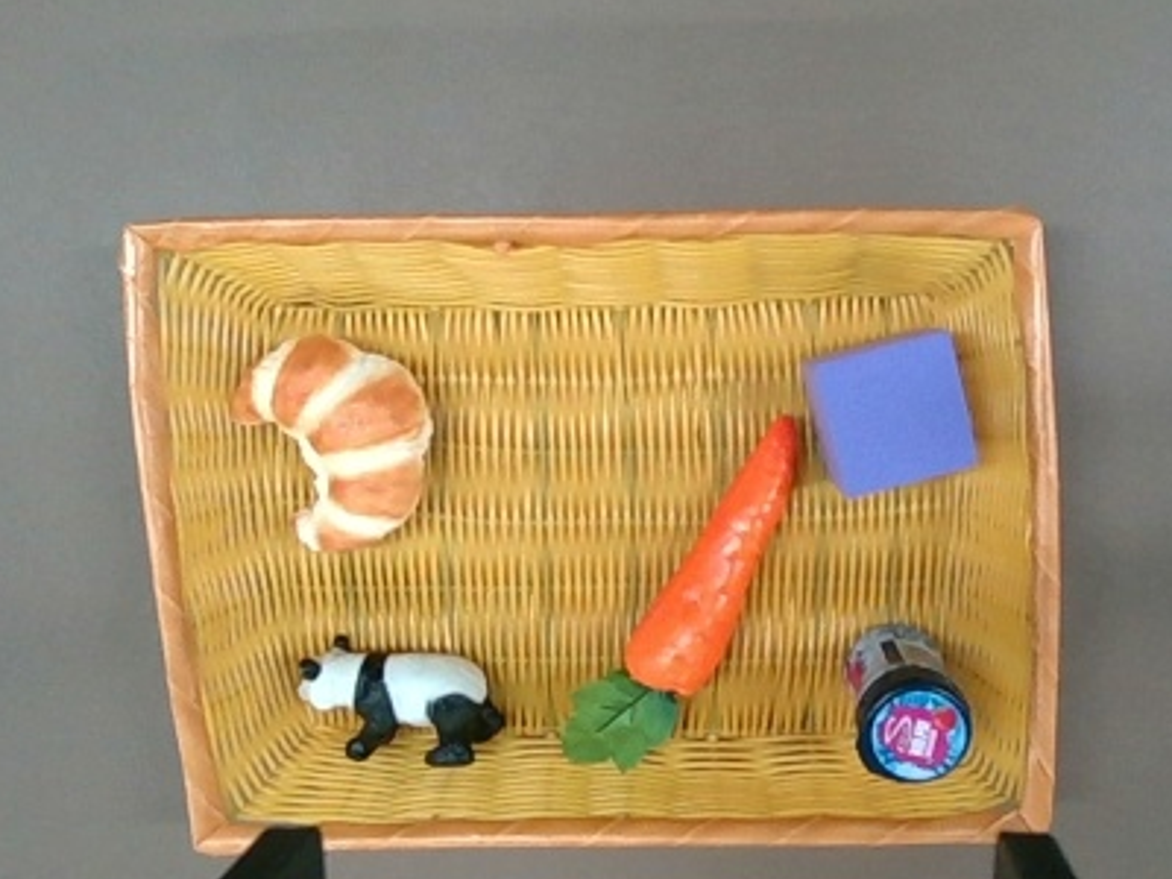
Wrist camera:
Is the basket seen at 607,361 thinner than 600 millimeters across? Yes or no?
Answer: Yes
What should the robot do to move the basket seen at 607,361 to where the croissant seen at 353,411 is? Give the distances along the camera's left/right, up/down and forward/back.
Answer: 108 millimeters left, then 26 millimeters down, then 46 millimeters back
